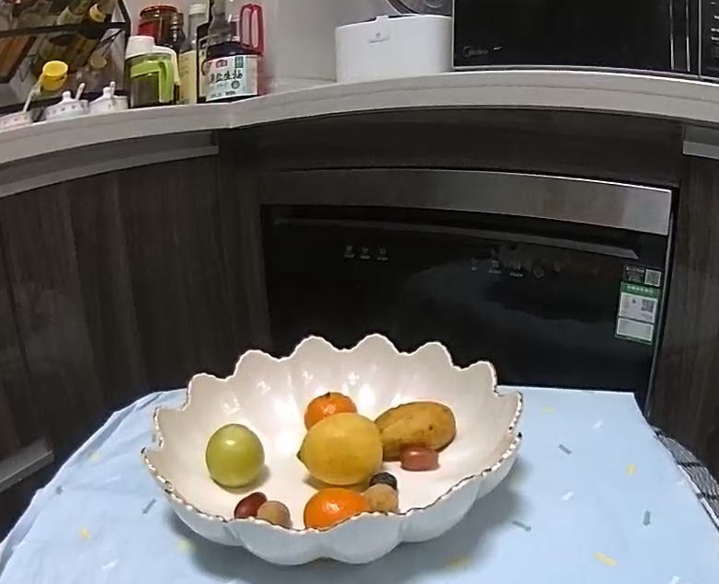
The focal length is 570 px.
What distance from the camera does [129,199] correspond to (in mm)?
730

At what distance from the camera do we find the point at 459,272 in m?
0.696

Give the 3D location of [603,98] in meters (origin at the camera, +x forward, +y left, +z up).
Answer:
(0.514, -0.232, 0.208)

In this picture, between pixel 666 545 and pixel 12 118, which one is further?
pixel 12 118

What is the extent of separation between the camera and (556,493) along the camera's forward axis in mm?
392

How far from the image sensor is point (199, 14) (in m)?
1.000

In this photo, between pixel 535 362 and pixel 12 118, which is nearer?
pixel 535 362

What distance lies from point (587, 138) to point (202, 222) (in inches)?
21.80

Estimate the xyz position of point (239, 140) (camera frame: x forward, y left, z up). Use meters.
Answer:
(0.859, 0.190, 0.243)

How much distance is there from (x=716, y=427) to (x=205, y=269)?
74.0 cm

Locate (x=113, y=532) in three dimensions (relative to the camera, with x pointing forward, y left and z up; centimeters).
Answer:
(37.9, 19.6, -17.0)

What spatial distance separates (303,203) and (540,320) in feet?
1.237

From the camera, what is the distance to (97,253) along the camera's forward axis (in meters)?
0.702

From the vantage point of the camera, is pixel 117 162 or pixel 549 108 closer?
pixel 549 108

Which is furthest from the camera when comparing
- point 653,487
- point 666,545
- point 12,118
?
point 12,118

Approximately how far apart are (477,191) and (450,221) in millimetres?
54

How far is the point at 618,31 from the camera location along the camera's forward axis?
670mm

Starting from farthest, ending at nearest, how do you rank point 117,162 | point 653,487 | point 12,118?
point 12,118 → point 117,162 → point 653,487

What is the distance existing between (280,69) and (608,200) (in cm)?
67.8

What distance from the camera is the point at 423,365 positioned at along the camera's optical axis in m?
0.516

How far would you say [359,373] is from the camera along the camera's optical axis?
21.06 inches

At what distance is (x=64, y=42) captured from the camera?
37.83 inches

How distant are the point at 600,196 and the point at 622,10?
0.325m
